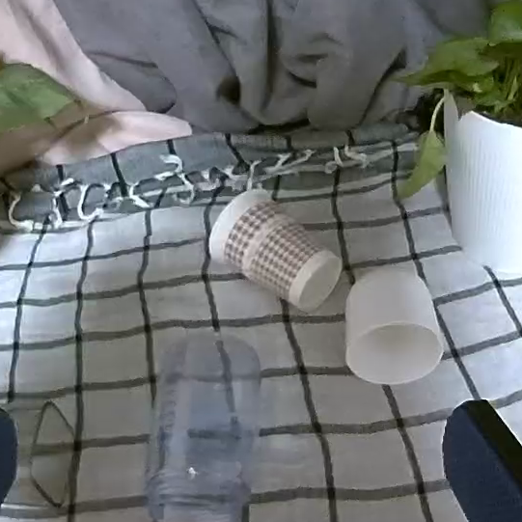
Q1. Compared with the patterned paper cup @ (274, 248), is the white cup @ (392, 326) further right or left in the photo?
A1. Right

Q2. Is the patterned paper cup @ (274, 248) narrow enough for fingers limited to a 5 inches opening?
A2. Yep

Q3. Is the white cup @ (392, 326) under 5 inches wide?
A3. Yep

